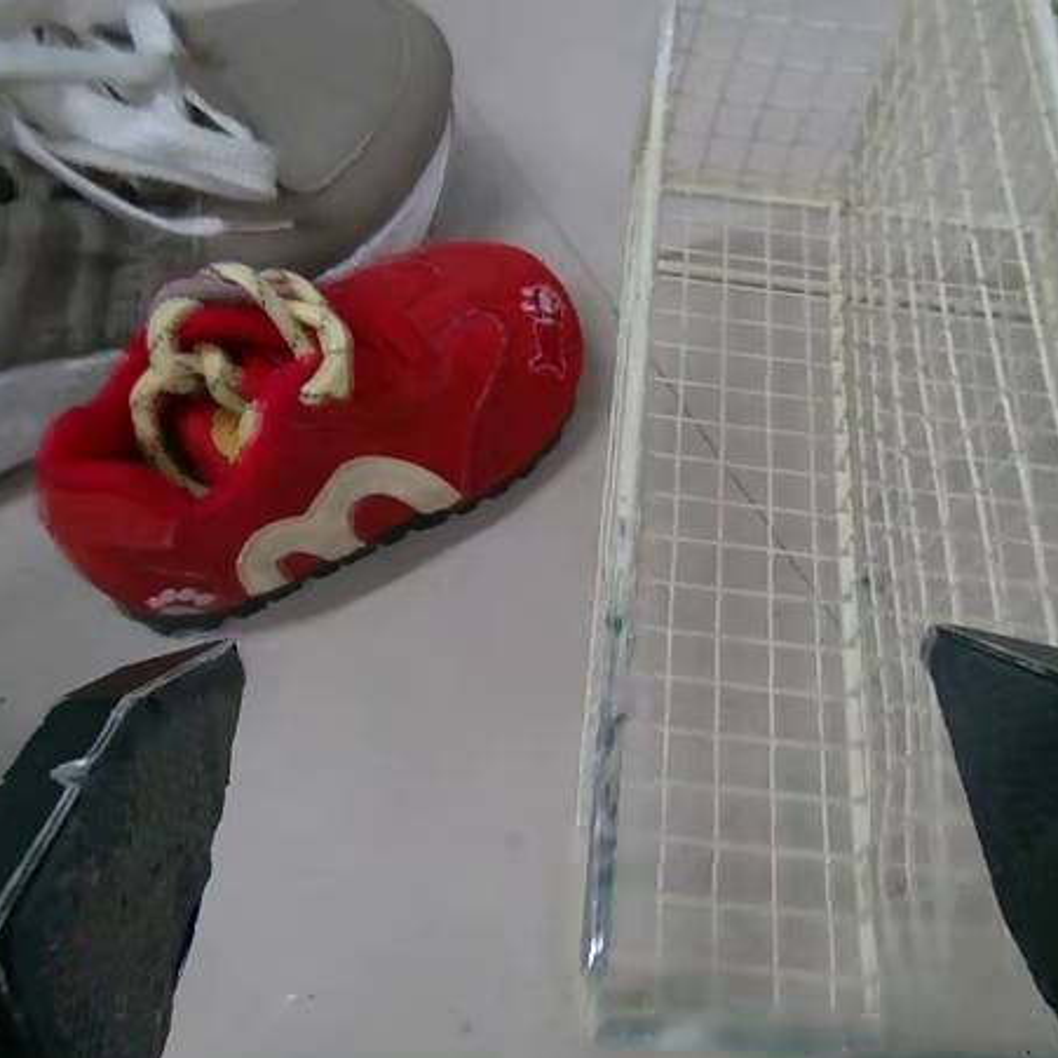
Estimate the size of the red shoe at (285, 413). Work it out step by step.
Physical span ≈ 15.5 cm
Edges: (48, 525), (560, 284)
Span in pixels = sqrt((560 - 48)^2 + (525 - 284)^2) = 566 px
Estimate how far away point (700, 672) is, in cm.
25.0
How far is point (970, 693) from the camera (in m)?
0.092
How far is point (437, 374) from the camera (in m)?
0.238
